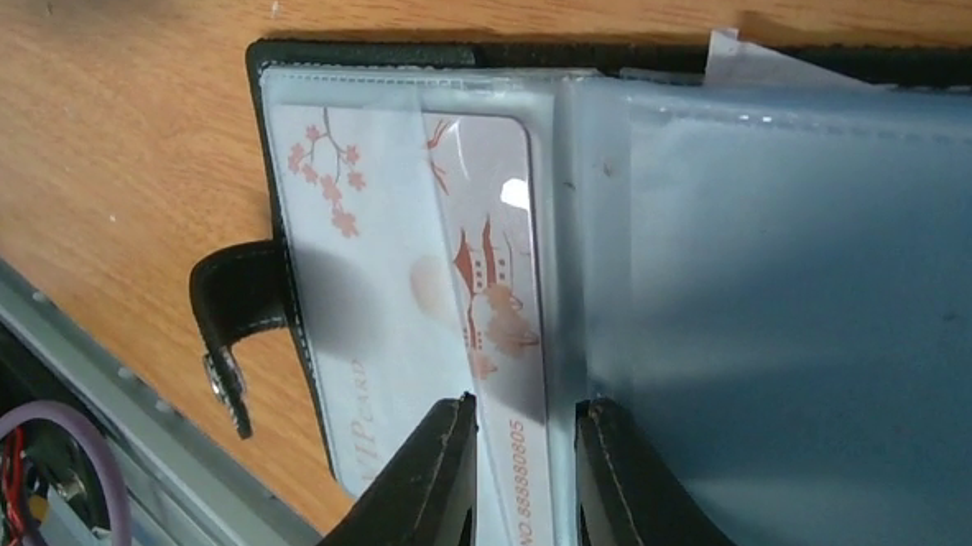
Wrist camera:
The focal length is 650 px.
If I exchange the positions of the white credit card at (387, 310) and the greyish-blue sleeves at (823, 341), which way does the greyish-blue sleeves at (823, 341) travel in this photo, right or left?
left
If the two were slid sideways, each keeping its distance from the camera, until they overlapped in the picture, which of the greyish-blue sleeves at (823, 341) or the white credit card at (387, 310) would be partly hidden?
the white credit card
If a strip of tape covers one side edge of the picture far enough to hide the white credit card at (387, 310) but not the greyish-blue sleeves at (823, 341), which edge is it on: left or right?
left
